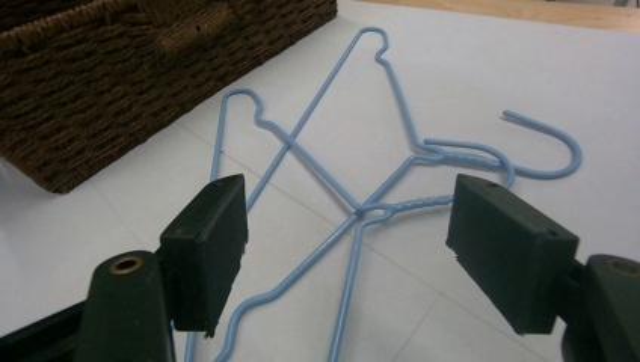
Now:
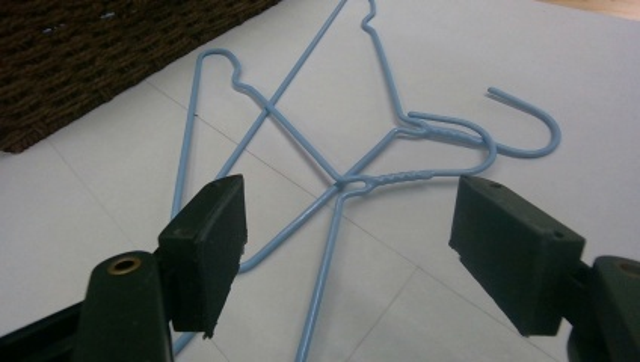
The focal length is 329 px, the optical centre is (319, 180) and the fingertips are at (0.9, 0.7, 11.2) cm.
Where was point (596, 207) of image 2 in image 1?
[626, 226]
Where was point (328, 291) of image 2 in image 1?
[351, 318]
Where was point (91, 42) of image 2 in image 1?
[129, 91]
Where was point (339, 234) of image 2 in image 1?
[361, 261]
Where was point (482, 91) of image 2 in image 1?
[497, 114]
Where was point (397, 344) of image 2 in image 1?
out of view
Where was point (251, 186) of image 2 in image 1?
[274, 216]
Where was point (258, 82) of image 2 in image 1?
[279, 117]
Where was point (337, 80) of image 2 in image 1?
[354, 112]
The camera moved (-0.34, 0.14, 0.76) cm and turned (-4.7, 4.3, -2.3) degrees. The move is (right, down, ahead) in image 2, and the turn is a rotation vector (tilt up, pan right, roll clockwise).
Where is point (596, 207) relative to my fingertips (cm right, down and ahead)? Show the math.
Match in image 1: (626, 226)
Lens distortion: small, but the parallax is too slight for a reliable depth
Depth ~ 17.5 cm
Right of the camera ~ 14.9 cm
Down from the camera ~ 1.5 cm
Offset = (right, down, depth) - fingertips = (14.9, 1.5, 17.5) - (0.9, 0.7, 11.2) = (14.0, 0.8, 6.3) cm
Between the fingers? no
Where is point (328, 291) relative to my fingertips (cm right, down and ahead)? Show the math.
Match in image 1: (351, 318)
Lens distortion: small
Without the rotation = (351, 318) rotated by (4.7, -4.3, 2.3) degrees = (321, 287)
Parallax in x = 321 - 328 = -7 px, too small to triangulate
Depth ~ 16.3 cm
Right of the camera = (x - centre x) * depth / focal length = (328 - 319) * 16.3 / 329 = 0.4 cm
Down from the camera = (y - centre y) * depth / focal length = (291 - 180) * 16.3 / 329 = 5.5 cm
Offset = (right, down, depth) - fingertips = (0.4, 5.5, 16.3) - (0.9, 0.7, 11.2) = (-0.5, 4.8, 5.1) cm
Between the fingers? no
